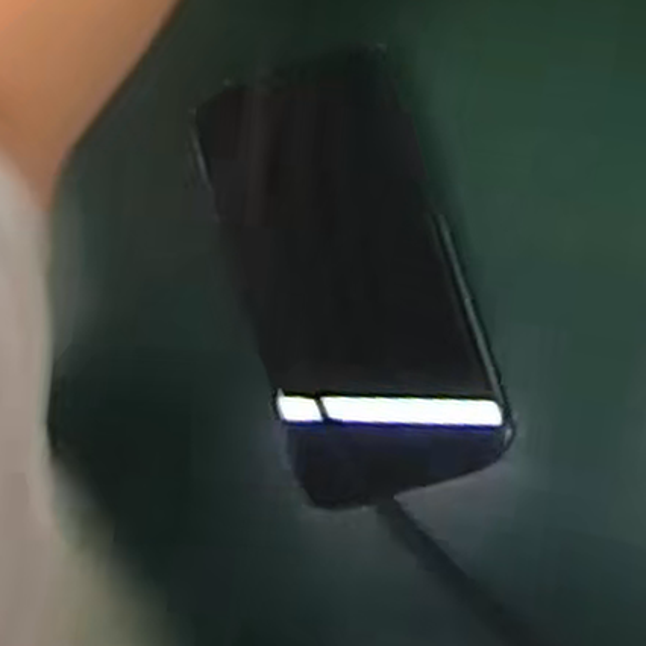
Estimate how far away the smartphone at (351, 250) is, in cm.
43.4
